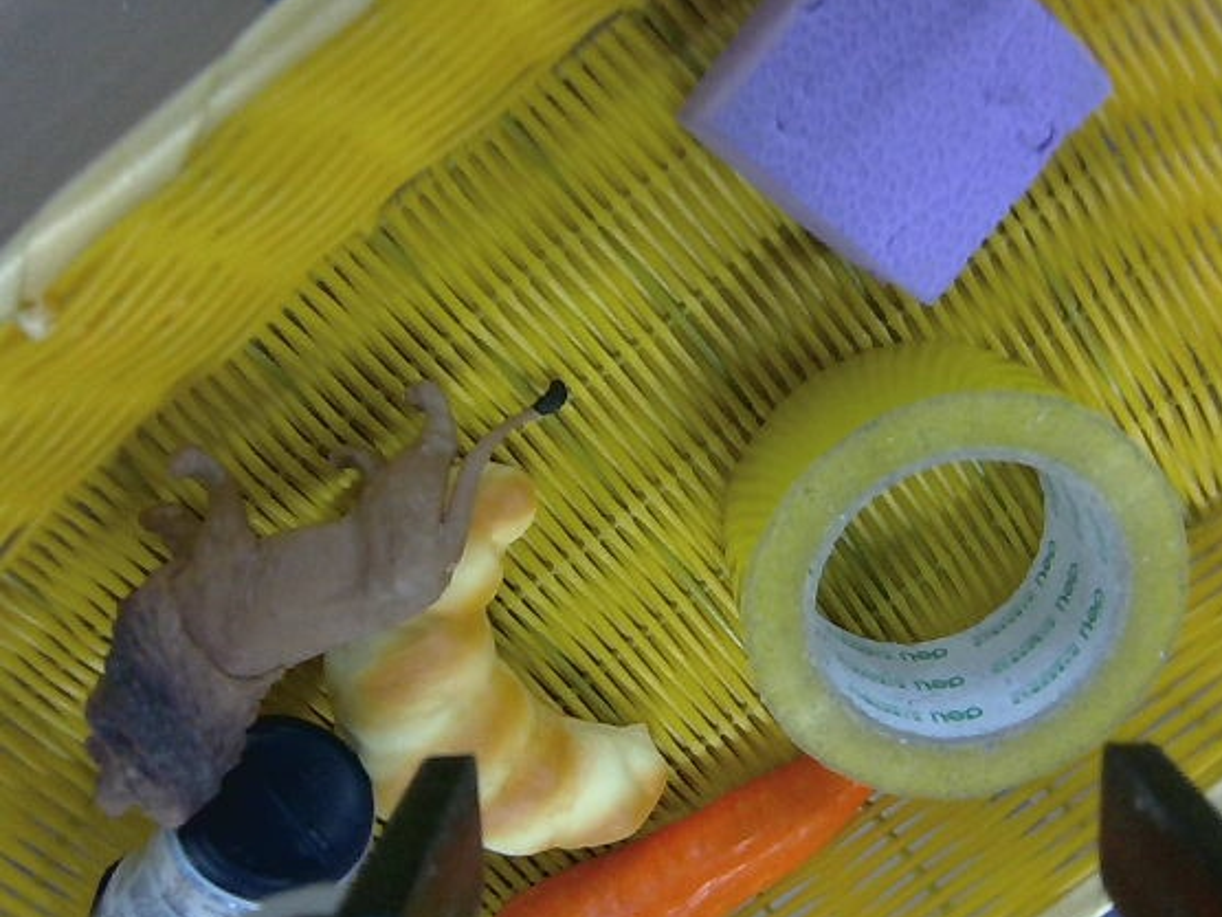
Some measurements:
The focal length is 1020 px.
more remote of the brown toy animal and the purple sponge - The brown toy animal.
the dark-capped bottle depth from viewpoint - 231 mm.
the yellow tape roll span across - 116 mm.
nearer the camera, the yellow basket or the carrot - The yellow basket.
